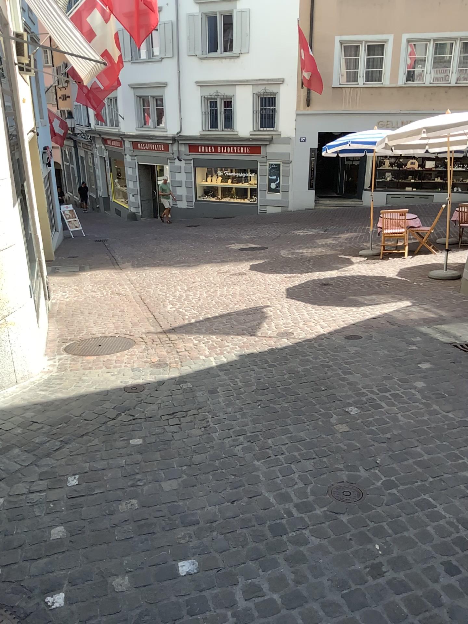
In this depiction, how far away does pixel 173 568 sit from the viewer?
88.0 inches

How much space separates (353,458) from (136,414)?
1.55m

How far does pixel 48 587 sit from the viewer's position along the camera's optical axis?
2168 mm

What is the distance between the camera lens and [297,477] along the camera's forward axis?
283cm

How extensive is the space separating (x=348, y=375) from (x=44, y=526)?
255cm

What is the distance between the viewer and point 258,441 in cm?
325

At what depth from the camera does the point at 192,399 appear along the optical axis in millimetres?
3914

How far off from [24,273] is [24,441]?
5.01ft

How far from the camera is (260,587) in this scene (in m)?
2.10

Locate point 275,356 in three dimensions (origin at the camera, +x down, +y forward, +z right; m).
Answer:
(0.42, 4.73, 0.37)

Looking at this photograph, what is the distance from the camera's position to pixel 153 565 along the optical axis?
226 cm

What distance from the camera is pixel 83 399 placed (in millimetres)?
3926

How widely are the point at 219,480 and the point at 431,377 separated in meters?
2.06

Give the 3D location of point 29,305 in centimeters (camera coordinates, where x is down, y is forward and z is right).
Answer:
(-5, 435, -172)

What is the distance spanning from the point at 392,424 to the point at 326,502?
965mm

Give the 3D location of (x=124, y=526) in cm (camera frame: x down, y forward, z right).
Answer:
(105, 252, -54)

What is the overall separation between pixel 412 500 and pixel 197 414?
5.24ft

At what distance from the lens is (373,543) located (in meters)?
2.29

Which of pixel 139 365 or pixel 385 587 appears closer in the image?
pixel 385 587
